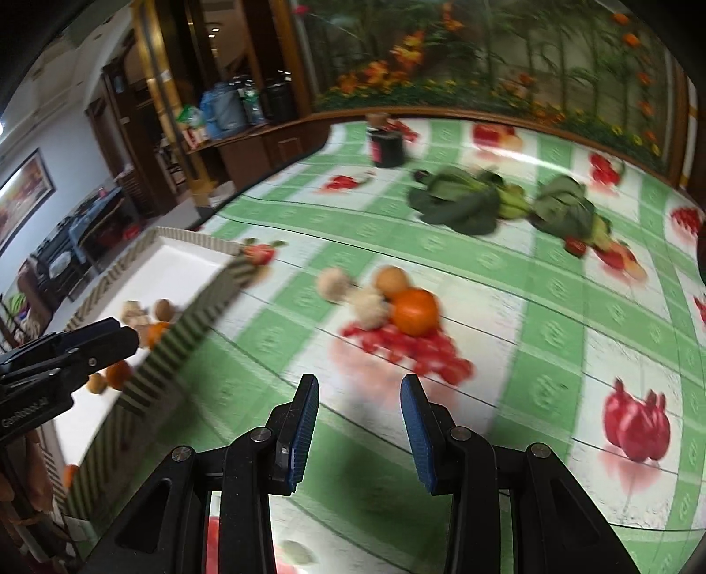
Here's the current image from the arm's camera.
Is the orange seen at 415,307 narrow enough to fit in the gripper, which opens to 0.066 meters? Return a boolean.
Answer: true
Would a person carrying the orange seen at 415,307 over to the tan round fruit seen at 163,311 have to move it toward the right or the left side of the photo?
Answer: left
